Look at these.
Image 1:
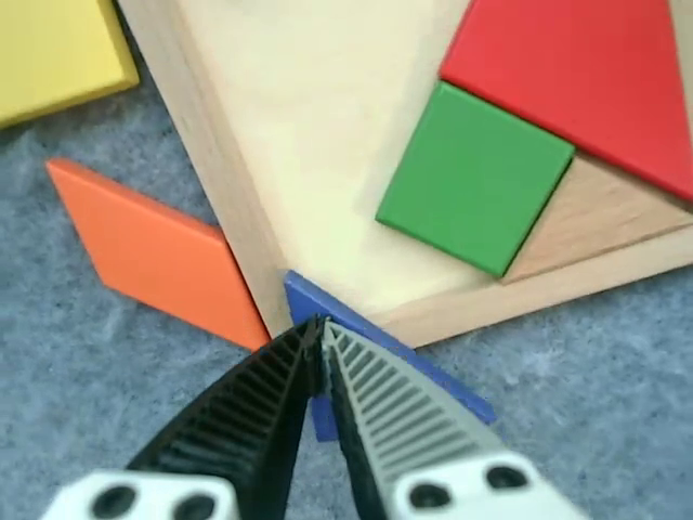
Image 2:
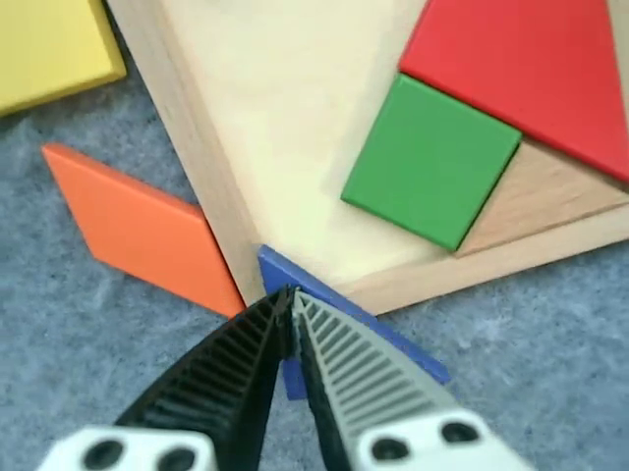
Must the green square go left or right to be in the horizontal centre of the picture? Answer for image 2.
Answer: Left.
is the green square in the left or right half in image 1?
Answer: Right.
